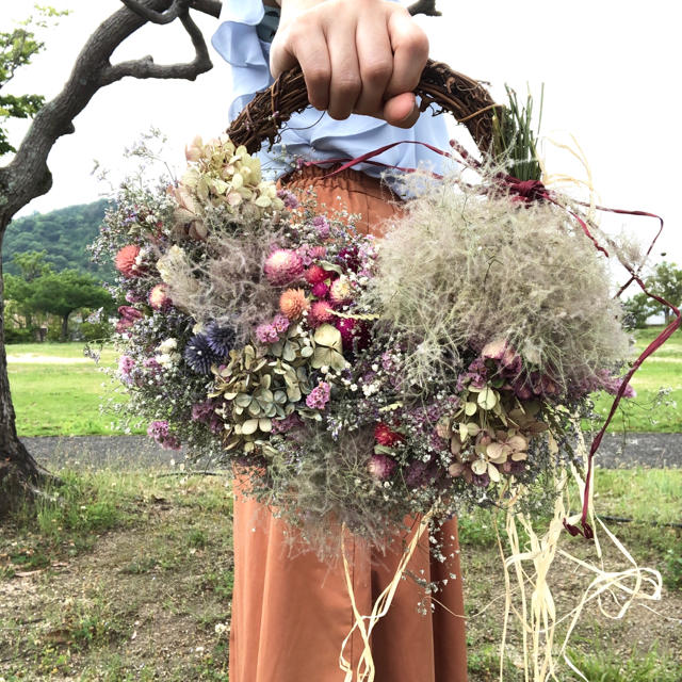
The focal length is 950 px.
please estimate depth for the bare tree branch at [164, 69]
Give it in feet. Answer: about 14.1 ft
